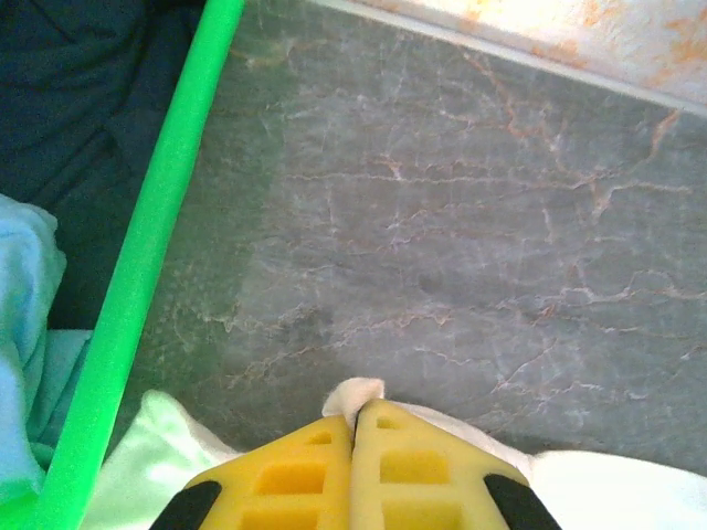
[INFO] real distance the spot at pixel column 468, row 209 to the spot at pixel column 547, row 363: 0.11 m
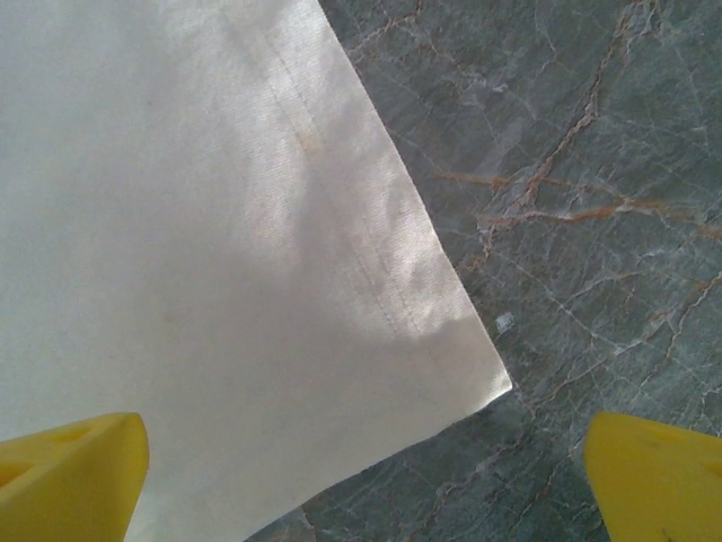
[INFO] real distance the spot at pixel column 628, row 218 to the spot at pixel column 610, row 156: 0.02 m
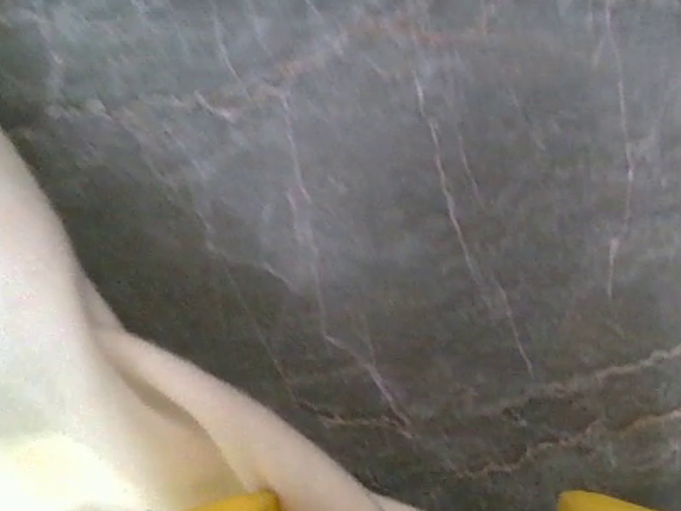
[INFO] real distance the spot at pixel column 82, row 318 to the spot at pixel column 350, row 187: 0.05 m
